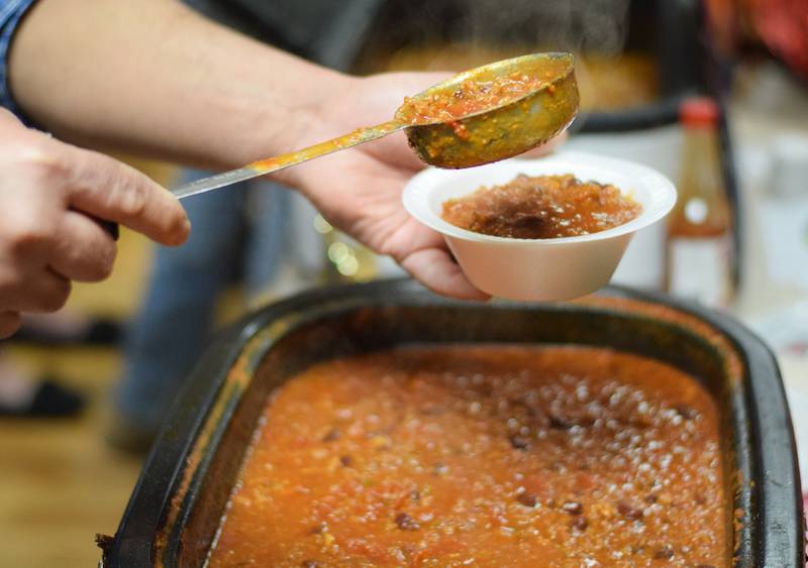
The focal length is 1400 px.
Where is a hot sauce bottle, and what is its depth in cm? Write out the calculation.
Position in the image: (700, 214)
Opposite edges: (698, 97), (702, 303)
Apparent span = sqrt((702 - 698)^2 + (303 - 97)^2) = 206 px
Real span ≈ 15.3 cm
Distance from the camera = focal length * real span / apparent span = 1400 * 15.3 / 206 = 104.0 cm
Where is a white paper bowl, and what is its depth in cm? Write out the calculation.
Position in the image: (539, 255)
Opposite edges: (412, 215), (669, 211)
Apparent span = sqrt((669 - 412)^2 + (215 - 211)^2) = 257 px
Real span ≈ 14.1 cm
Distance from the camera = focal length * real span / apparent span = 1400 * 14.1 / 257 = 76.8 cm
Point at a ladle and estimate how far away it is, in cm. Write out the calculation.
Position in the image: (455, 131)
Opposite edges: (173, 192), (576, 89)
Apparent span = sqrt((576 - 173)^2 + (192 - 89)^2) = 416 px
Real span ≈ 22.1 cm
Distance from the camera = focal length * real span / apparent span = 1400 * 22.1 / 416 = 74.4 cm
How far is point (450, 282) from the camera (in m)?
0.81
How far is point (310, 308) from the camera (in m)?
0.87
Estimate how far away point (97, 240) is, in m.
0.66
